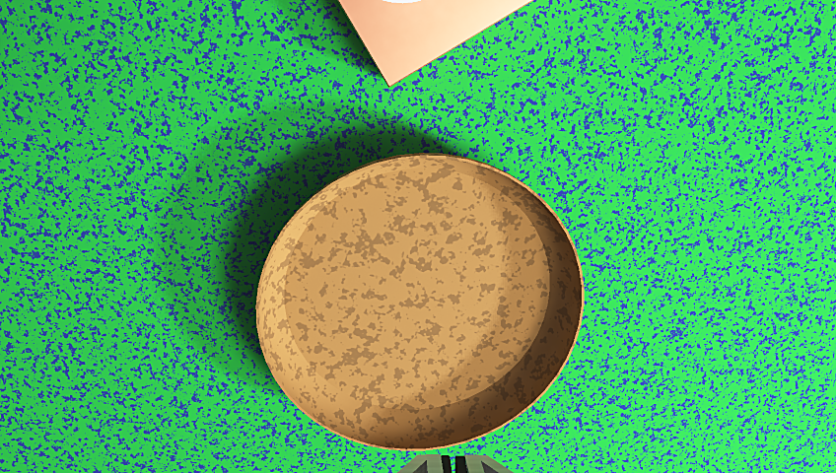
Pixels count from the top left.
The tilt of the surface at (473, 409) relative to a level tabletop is 50°.
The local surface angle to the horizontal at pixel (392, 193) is 0°.
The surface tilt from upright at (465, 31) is 90°.
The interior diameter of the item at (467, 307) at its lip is 13 cm.
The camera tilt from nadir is 22°.
